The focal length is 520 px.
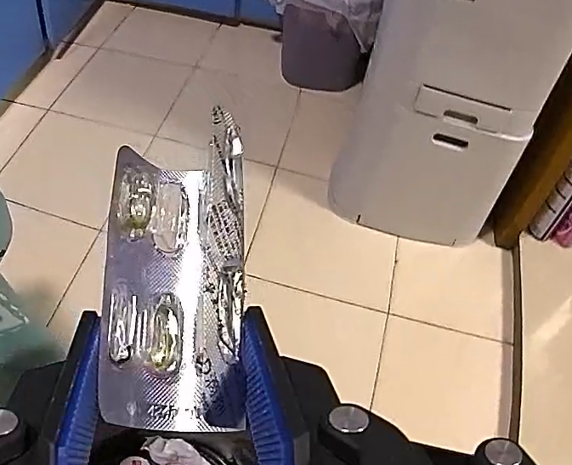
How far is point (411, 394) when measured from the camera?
2.953 feet

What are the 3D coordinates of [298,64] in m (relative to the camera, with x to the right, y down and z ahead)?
(0.044, -0.439, 1.331)

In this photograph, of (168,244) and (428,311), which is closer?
(168,244)

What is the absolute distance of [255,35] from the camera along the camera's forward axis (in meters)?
1.502

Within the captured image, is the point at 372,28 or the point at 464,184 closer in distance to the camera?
the point at 464,184

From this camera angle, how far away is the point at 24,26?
1.129 metres

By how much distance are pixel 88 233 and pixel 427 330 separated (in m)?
0.697

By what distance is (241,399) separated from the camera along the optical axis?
0.375 ft

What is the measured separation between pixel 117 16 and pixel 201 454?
4.535 ft

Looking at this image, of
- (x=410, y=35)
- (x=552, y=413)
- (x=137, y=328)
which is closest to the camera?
(x=137, y=328)

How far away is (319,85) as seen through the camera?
1366 millimetres

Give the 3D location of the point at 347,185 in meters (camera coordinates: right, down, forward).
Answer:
(0.129, -0.095, 1.082)

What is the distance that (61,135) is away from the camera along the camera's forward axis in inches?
44.87

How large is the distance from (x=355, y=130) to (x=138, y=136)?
0.511 m

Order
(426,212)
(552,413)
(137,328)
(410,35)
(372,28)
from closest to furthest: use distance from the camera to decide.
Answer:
1. (137,328)
2. (410,35)
3. (552,413)
4. (426,212)
5. (372,28)

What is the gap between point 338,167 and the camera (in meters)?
1.115

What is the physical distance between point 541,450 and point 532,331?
0.245 meters

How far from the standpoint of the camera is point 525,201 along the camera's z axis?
101.6cm

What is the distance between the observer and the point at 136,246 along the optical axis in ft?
0.403

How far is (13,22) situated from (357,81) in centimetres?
92.7

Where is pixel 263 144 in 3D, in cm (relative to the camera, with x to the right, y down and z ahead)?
(-5.0, -20.5, 122.0)

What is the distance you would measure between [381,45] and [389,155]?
20.7cm

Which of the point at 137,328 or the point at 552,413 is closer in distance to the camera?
the point at 137,328
